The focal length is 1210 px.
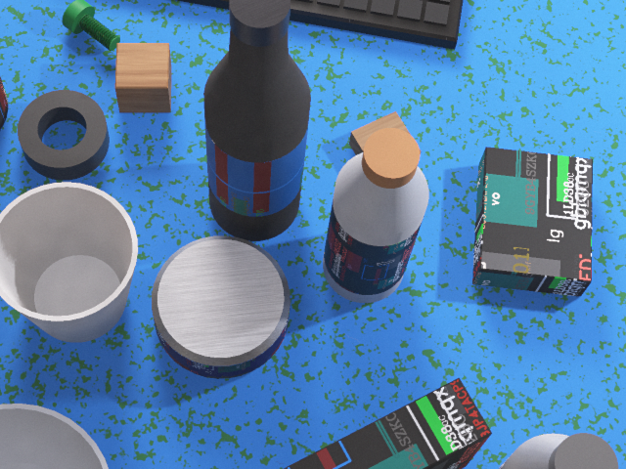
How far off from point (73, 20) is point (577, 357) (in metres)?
0.405

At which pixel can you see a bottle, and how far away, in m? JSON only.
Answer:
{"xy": [256, 124], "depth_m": 0.656}

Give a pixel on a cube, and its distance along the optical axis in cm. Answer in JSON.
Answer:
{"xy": [143, 77], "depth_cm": 79.7}

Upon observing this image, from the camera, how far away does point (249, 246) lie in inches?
29.66

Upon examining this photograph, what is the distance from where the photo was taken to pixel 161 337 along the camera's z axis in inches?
28.96

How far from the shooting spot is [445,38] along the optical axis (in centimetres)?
84.8

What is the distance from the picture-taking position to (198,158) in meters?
0.814

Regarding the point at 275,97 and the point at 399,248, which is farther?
the point at 399,248

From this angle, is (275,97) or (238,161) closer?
(275,97)

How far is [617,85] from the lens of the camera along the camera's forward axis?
85.5 centimetres

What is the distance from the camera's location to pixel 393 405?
755 millimetres

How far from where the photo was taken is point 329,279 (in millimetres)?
779

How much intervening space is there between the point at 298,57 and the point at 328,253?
0.168 m

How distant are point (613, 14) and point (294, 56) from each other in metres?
0.235

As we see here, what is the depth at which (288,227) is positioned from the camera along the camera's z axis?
0.796 meters

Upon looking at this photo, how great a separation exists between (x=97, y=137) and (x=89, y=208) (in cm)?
8.1

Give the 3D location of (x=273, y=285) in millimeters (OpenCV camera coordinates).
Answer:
(-24, 31, 744)

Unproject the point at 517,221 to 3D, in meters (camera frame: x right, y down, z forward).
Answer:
(0.131, -0.008, 0.778)
